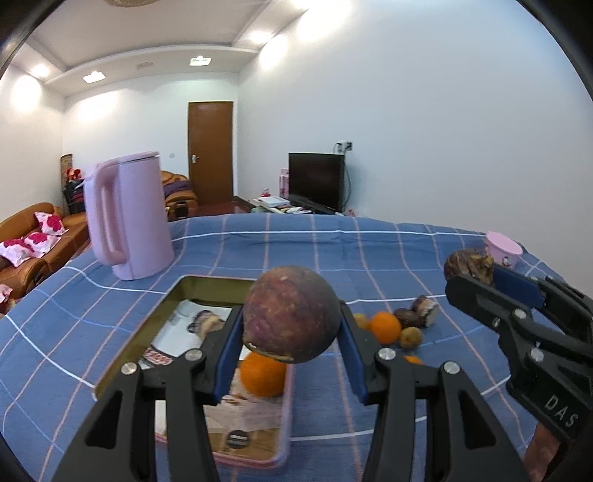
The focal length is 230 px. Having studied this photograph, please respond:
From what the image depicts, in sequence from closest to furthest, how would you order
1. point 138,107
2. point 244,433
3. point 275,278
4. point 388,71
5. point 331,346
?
point 275,278
point 244,433
point 331,346
point 388,71
point 138,107

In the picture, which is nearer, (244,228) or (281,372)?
(281,372)

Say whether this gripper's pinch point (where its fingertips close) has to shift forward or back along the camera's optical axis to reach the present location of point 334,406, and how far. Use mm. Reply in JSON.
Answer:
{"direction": "forward", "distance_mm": 30}

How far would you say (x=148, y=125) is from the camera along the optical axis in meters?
2.943

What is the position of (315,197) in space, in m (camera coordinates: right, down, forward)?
(0.221, -0.475, 1.880)

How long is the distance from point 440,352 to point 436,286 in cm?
15.9

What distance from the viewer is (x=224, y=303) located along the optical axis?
0.931 feet

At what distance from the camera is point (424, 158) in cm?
107.6

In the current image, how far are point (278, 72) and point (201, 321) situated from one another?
307.5 centimetres

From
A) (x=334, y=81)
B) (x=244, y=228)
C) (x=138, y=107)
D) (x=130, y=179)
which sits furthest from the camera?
(x=138, y=107)

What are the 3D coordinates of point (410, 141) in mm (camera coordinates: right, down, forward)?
(739, -687, 1128)

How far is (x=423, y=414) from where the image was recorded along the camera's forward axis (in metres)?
0.138

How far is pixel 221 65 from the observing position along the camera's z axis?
287.4cm

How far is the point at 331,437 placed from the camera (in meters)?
0.132

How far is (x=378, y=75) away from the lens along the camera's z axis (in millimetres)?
1128

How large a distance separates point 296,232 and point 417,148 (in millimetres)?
1165

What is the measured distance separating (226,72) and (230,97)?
22.46 inches

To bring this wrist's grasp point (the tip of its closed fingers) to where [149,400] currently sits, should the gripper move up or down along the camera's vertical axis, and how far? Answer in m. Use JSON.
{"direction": "down", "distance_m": 0.020}

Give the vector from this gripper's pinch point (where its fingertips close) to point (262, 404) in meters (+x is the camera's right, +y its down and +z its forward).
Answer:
(-0.023, 0.094, 0.032)

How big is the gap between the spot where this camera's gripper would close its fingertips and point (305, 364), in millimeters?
108

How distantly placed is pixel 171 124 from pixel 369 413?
4457 mm

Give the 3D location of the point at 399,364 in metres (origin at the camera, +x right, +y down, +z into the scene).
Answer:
(0.040, 0.040, 0.069)

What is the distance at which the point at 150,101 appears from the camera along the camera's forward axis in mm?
2771

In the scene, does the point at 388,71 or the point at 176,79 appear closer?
the point at 388,71

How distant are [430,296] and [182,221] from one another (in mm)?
506

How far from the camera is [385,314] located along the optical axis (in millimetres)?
231

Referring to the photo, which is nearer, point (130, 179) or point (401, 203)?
point (130, 179)
